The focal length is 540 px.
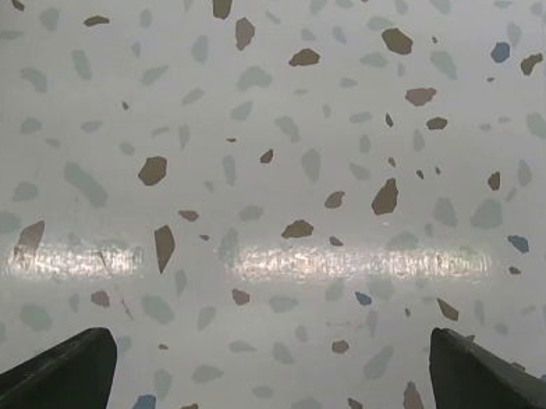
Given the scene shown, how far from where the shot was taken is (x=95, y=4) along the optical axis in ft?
1.11

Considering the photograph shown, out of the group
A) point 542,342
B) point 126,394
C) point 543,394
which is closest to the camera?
point 543,394

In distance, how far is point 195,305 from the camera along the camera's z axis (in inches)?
12.27

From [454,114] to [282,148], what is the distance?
11.5 cm

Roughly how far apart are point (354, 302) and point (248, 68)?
15.6 centimetres

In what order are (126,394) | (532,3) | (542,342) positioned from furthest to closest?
(532,3)
(542,342)
(126,394)

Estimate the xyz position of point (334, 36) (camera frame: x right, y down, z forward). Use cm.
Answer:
(3.9, -10.5, 34.9)

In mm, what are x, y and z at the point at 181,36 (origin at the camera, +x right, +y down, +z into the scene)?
(-55, -100, 339)

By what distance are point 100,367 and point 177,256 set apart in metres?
0.18

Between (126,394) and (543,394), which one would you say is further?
(126,394)

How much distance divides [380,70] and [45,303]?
24.4 cm

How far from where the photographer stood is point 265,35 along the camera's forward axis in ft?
1.13

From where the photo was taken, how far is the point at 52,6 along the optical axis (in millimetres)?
334

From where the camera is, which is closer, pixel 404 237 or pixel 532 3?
pixel 404 237

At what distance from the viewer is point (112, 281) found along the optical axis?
31.0 centimetres

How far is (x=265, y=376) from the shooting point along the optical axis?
30.8 cm

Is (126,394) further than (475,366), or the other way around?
(126,394)

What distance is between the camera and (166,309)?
310 mm

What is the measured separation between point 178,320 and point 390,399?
0.13 meters

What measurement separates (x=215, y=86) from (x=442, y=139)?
145 mm

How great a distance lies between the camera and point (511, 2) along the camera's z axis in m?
0.37

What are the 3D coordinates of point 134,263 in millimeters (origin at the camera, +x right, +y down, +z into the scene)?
(-79, 34, 312)

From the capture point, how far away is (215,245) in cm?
31.9
